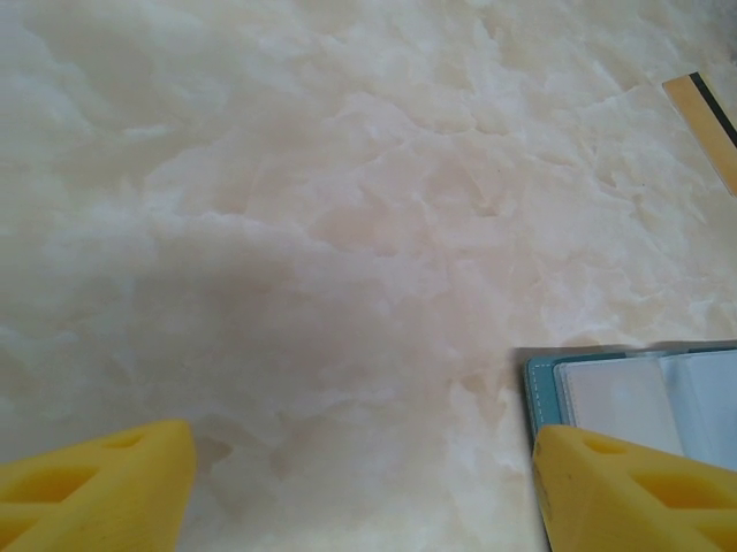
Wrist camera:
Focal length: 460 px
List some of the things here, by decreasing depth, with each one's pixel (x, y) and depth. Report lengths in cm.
- orange and black strip: [711, 125], 29.5 cm
- teal wallet: [682, 403], 19.5 cm

